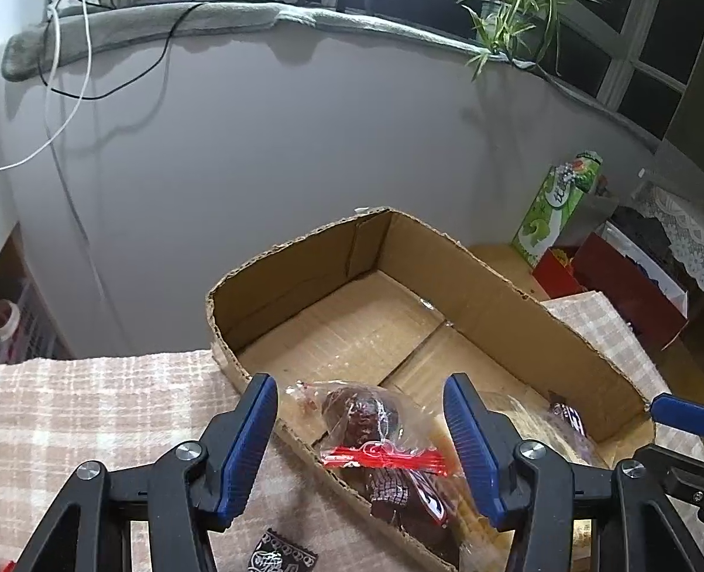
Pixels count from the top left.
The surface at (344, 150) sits 55.7 cm from the camera.
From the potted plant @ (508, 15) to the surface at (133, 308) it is 85.5 cm.
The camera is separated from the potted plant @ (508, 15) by 39.3 cm.
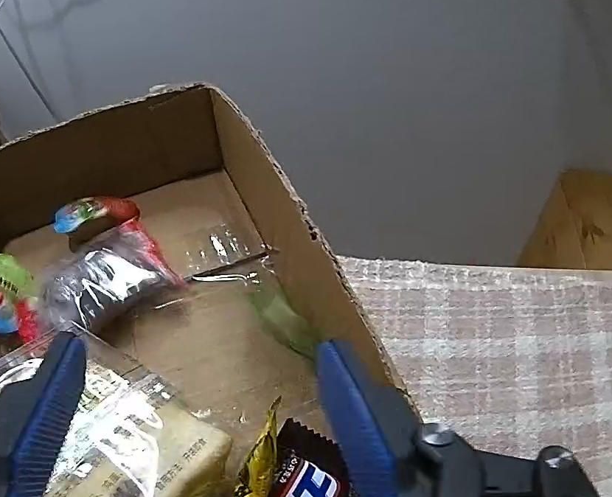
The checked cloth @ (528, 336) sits 20.3 cm from the camera.
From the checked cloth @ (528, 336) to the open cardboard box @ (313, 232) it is 12.5 cm.
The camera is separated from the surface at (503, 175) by 65.3 cm.
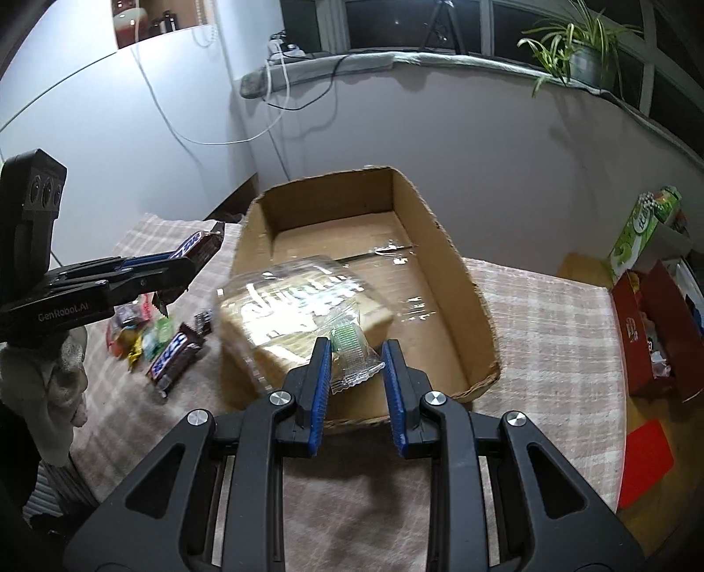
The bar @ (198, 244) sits 16.2 cm from the camera.
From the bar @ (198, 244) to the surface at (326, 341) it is 11.5 cm.
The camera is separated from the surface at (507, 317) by 21.5 cm.
